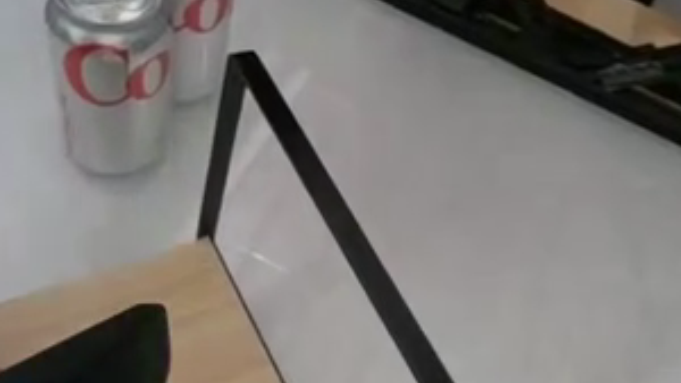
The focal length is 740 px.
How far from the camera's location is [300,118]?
0.524 meters

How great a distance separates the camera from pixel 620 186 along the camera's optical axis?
557 millimetres

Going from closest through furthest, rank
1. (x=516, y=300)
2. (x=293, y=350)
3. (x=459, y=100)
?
(x=293, y=350)
(x=516, y=300)
(x=459, y=100)

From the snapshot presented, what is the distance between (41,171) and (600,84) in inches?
16.92

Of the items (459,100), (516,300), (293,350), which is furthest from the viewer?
(459,100)

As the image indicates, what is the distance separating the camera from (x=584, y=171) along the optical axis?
1.830ft

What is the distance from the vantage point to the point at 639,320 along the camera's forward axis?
1.588 ft

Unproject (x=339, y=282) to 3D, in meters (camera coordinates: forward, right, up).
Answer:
(0.450, 0.000, -0.056)

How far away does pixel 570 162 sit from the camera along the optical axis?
1.842 ft

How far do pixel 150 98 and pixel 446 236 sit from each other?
0.209 metres

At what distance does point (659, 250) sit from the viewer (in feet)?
1.730

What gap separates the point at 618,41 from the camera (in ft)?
2.112

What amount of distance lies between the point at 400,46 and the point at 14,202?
0.314 m

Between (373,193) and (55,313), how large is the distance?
0.224 metres

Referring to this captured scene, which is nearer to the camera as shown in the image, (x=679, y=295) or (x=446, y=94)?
(x=679, y=295)

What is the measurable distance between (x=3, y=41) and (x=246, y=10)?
177 millimetres

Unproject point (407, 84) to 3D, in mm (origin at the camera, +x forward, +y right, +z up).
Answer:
(571, 52, 82)

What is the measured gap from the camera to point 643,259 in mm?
518

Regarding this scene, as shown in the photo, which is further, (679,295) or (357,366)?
(679,295)

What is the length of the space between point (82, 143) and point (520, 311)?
11.39 inches

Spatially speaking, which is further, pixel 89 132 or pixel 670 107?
pixel 670 107

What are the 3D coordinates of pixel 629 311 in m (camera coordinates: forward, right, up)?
(0.488, 0.196, -0.081)

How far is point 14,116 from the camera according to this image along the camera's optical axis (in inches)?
18.57
